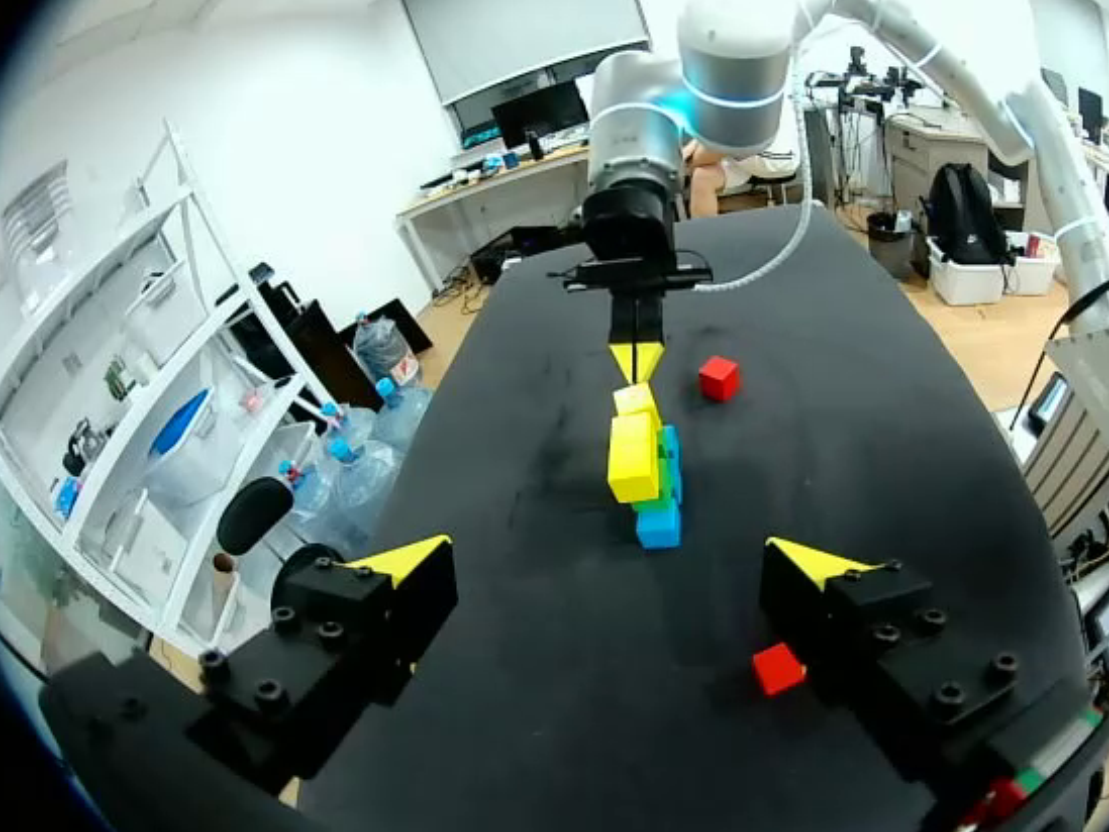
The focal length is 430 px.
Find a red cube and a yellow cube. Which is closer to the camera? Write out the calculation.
Red cube: at (718, 378), depth ≈ 41.7 cm
Yellow cube: at (633, 441), depth ≈ 30.8 cm
Compare the depths: 30.8 < 41.7
Closer to the camera: yellow cube
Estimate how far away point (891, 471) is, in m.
0.31
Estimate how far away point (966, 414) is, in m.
0.31
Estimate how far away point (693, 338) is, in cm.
52.7
